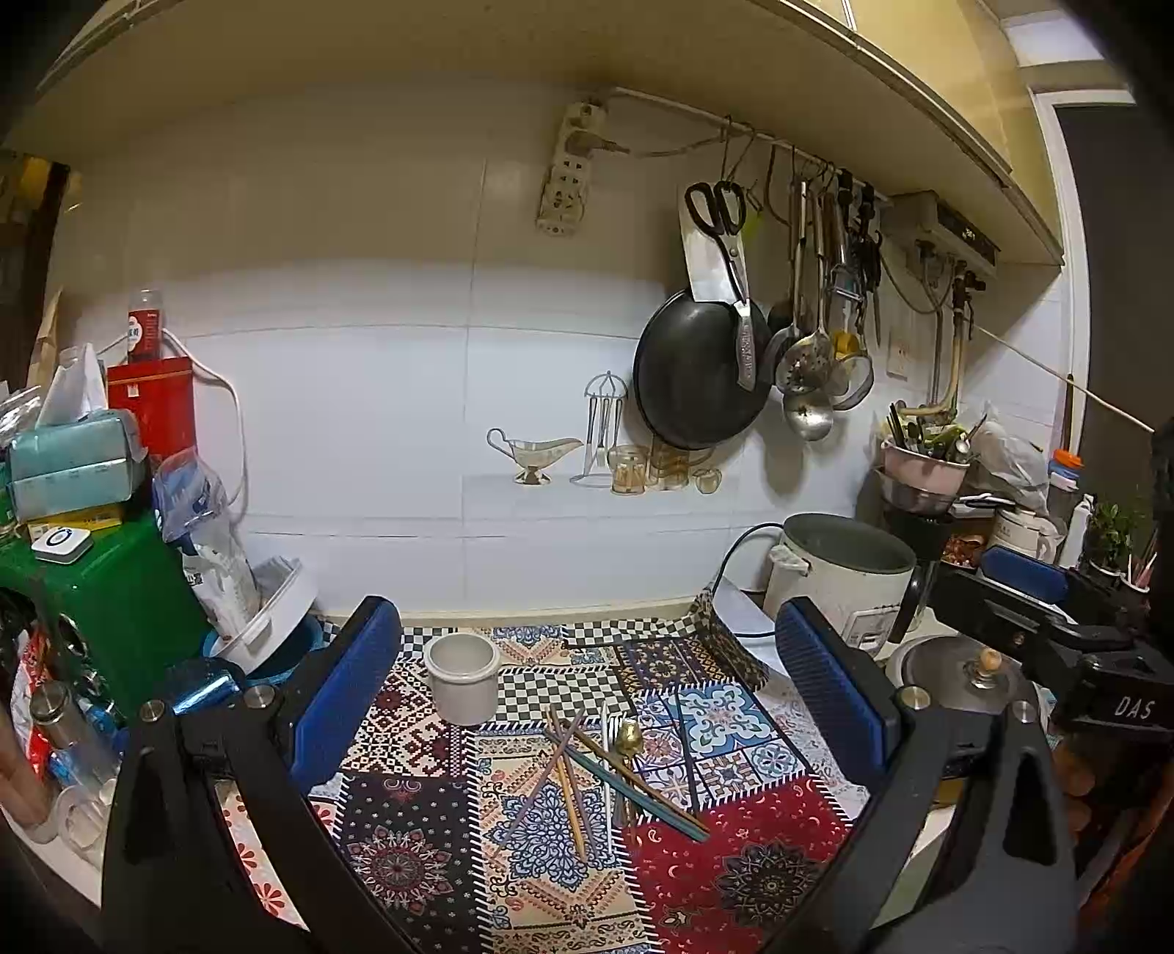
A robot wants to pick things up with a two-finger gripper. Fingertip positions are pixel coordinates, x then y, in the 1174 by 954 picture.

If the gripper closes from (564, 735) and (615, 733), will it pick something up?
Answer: No

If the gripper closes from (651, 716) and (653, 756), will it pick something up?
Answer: No

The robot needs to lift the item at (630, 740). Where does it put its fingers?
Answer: [[612, 715], [641, 760]]

